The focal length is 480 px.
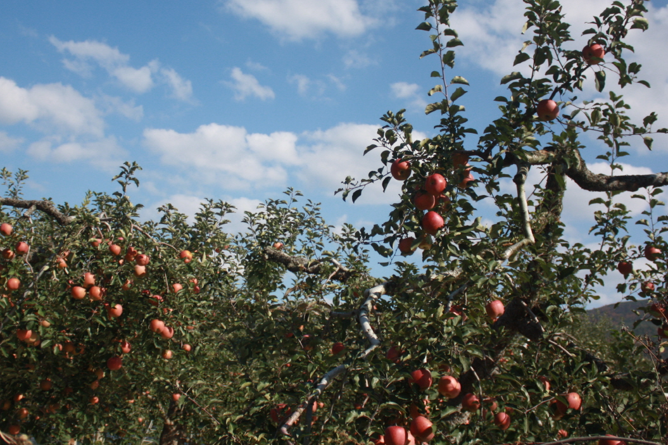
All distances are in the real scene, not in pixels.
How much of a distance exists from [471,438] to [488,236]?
43.7 inches

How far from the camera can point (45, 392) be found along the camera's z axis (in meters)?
4.43

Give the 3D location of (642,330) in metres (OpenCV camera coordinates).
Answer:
(4.35, 1.52, 7.46)

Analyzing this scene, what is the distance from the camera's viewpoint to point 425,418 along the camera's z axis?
262 centimetres

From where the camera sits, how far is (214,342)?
6409 mm

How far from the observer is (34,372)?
4.25 meters

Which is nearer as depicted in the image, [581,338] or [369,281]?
[369,281]

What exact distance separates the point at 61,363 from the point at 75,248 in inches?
45.0

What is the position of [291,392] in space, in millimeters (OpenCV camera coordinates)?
(-234, 900, 2607)

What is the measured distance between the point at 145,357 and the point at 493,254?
10.5ft

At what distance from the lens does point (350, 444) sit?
2.44 m

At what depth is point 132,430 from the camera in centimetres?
540

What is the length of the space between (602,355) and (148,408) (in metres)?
4.78

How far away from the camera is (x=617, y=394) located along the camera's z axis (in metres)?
3.05

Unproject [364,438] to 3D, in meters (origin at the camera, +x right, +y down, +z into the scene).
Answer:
(0.14, 1.08, 2.51)

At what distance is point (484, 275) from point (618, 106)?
176cm

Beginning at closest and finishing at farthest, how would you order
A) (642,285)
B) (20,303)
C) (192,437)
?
(20,303) < (642,285) < (192,437)

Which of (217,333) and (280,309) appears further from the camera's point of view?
(217,333)

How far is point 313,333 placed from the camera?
149 inches

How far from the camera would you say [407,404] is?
277cm

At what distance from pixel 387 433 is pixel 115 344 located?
267 cm

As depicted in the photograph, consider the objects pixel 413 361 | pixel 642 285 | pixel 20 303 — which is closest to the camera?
pixel 413 361

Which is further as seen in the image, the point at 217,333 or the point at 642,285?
the point at 217,333
